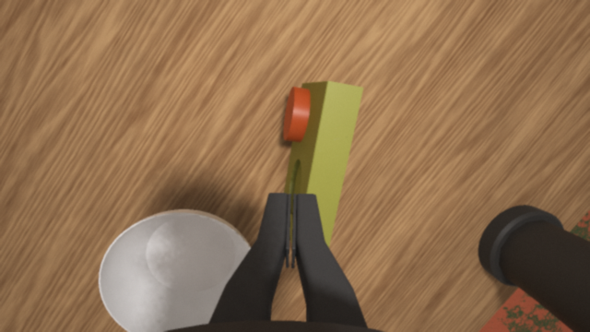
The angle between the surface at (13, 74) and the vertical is 90 degrees.
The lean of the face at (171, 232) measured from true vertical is 90 degrees.
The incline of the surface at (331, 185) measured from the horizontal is 0 degrees.
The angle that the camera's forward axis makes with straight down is 17 degrees.
